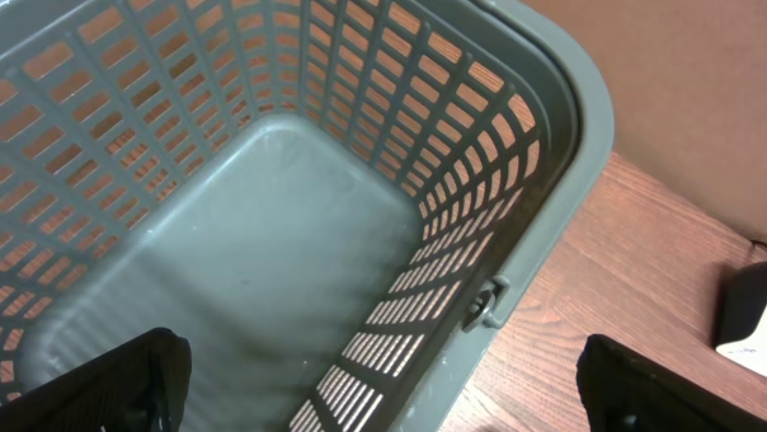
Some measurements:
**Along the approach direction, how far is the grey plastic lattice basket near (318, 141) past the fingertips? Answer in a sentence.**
The forward offset of the grey plastic lattice basket from the gripper's fingertips along the tool axis is 38.8cm.

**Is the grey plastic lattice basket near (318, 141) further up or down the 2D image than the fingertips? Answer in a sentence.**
The grey plastic lattice basket near (318, 141) is further up in the 2D image.

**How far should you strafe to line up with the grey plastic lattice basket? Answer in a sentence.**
The lateral move that lines the hand up with the grey plastic lattice basket is 7.1cm left.

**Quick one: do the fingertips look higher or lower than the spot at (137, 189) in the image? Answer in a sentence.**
The fingertips are lower in the image.

